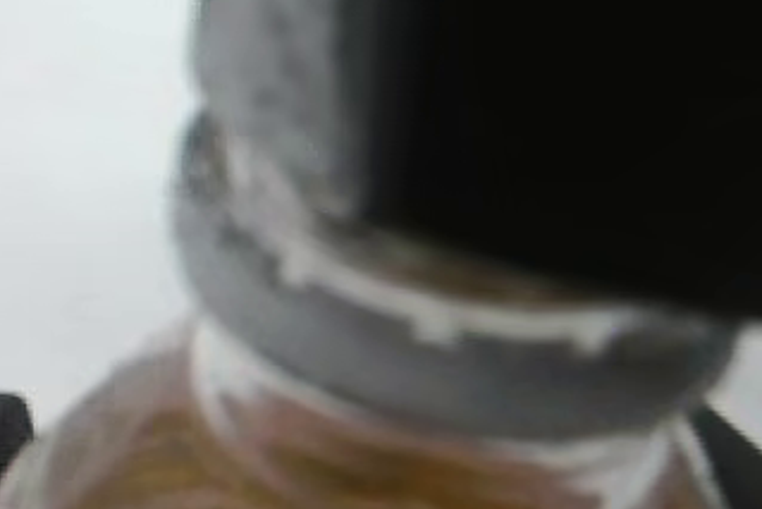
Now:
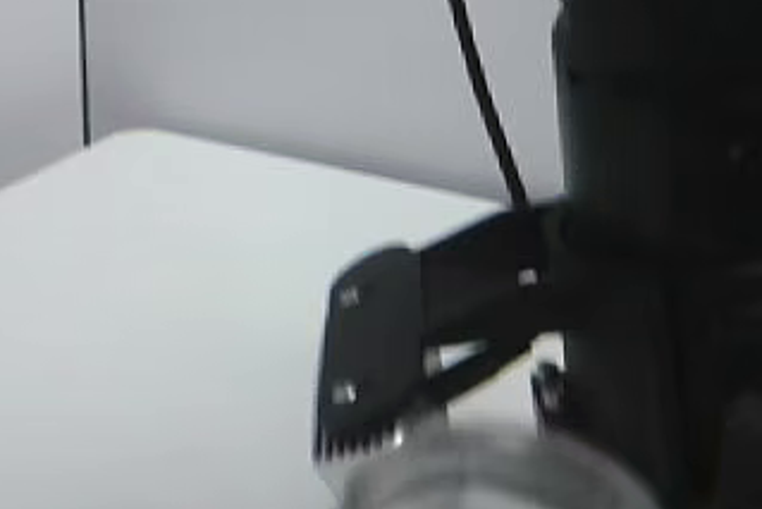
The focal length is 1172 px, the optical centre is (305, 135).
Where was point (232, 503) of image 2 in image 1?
[89, 293]
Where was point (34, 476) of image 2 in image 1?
out of view
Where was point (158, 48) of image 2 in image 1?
out of view
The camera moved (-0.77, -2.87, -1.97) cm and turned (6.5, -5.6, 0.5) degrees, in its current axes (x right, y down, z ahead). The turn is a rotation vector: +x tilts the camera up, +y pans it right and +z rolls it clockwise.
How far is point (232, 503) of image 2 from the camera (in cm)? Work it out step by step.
In image 1: (89, 293)
Lens distortion: small
With the camera's turn undone = (89, 293) rotated by (-6.5, 5.6, -0.5) degrees = (204, 430)
Parallax in y = 430 - 503 = -73 px
Pixels from centre = 430 - 135 = 295 px
Depth = (focal length * move down - pixels from centre * move ahead) / parallax = (1172 * (-2.87) - 295 * (-1.97)) / (-73) = (-3363.64 - (-581.15)) / (-73) = -2782.49 / (-73) = 38.1 cm
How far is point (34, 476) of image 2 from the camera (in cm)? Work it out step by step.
In image 1: out of view, so can't triangulate
Estimated depth: about 39.5 cm
